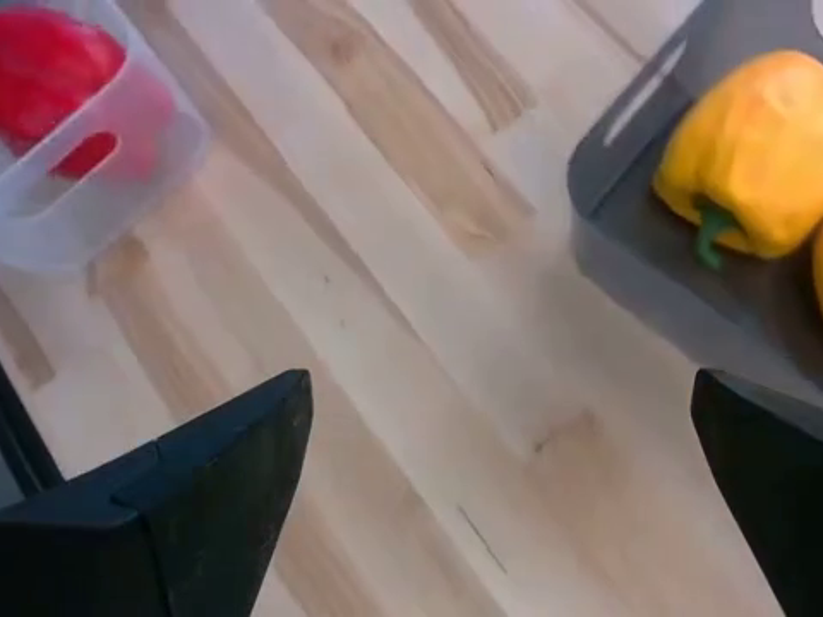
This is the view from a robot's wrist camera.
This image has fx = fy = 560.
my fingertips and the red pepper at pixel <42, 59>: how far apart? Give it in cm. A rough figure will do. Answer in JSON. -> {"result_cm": 28}
